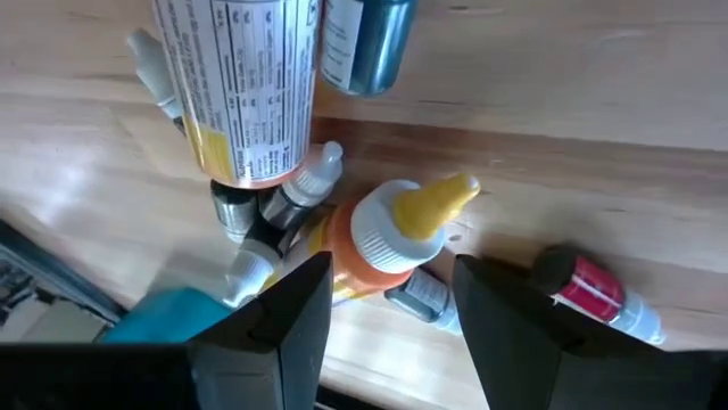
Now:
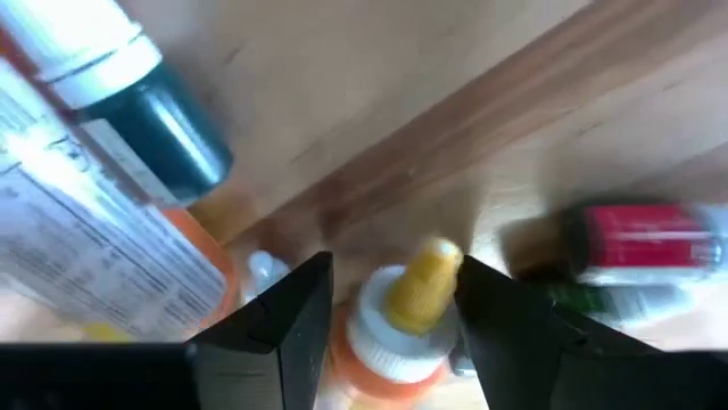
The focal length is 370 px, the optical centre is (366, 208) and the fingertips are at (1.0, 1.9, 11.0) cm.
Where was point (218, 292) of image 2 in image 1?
[301, 158]
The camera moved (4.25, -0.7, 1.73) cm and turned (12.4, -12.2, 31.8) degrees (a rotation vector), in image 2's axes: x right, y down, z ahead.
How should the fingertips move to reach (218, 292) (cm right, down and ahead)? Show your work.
Match in image 1: (301, 158)
Lens distortion: small
Without the rotation = (301, 158) rotated by (-12.4, 12.2, -31.8) degrees = (382, 255)
Shift in x = 382 - 218 = 164 px
Pixels from centre = 382 - 366 = 16 px
Depth = (focal length · move right - pixels from centre · move ahead) / shift = (370 · 4.25 - 16 · 1.73) / 164 = (1572.5 - 27.68) / 164 = 1544.82 / 164 = 9.4 cm
Right of the camera = (x - centre x) · depth / focal length = (218 - 366) · 9.4 / 370 = -3.8 cm
Down from the camera = (y - centre y) · depth / focal length = (292 - 208) · 9.4 / 370 = 2.1 cm
From the fingertips = (right, down, depth) - fingertips = (-3.8, 2.1, 9.4) - (1.0, 1.9, 11.0) = (-4.8, 0.2, -1.6) cm
Would closing now pinch that exact spot? maybe
